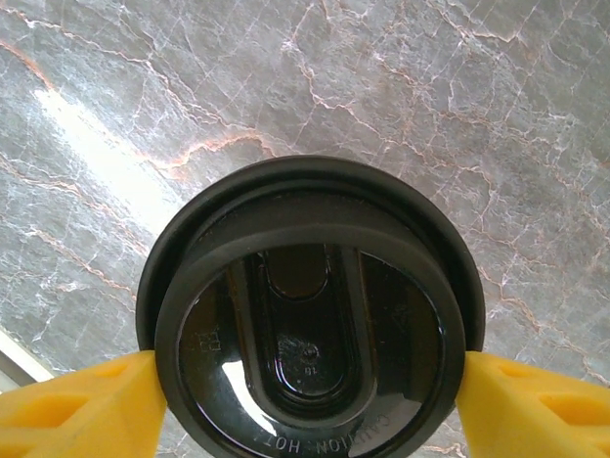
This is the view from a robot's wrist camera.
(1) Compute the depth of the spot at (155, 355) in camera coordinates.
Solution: ~89 millimeters
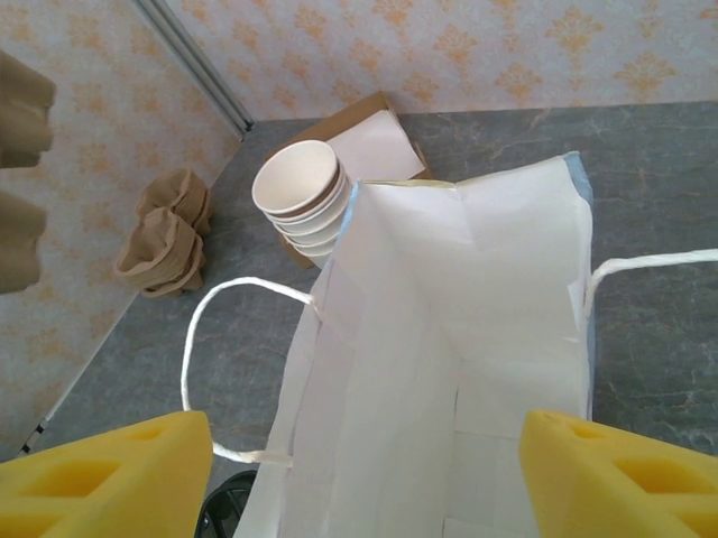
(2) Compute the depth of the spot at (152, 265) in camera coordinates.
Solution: ~580 millimeters
